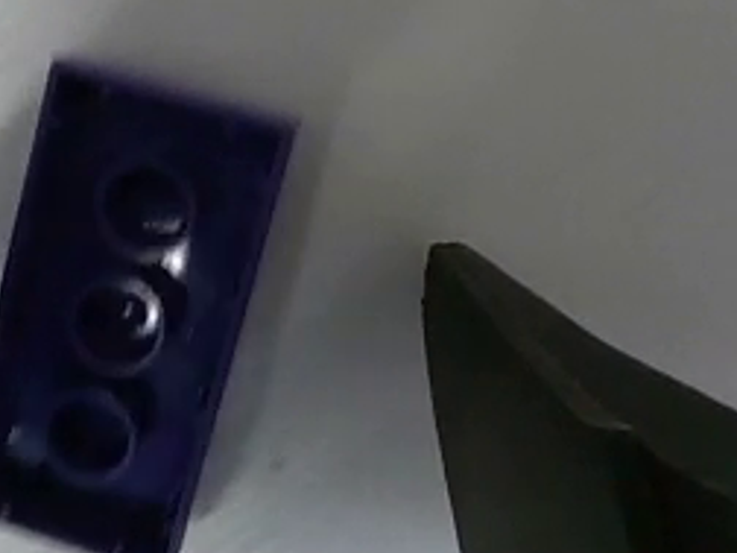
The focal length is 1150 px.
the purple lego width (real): 3.2 centimeters.
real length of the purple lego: 6.3 centimeters.
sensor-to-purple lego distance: 14.8 centimeters.
